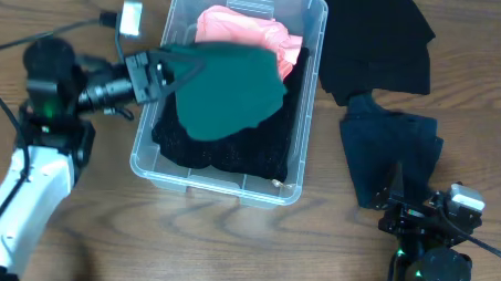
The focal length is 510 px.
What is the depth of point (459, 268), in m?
0.585
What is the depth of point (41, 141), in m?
0.583
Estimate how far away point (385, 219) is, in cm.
72.5
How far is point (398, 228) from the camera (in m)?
0.716
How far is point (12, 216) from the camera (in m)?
0.488
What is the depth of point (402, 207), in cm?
68.8
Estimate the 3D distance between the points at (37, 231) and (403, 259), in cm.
47.6
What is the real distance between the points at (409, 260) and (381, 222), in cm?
7.5
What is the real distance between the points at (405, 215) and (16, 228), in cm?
49.7
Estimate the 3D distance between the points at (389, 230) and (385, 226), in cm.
1.4
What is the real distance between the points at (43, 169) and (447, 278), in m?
0.472
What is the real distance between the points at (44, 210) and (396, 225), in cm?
47.7
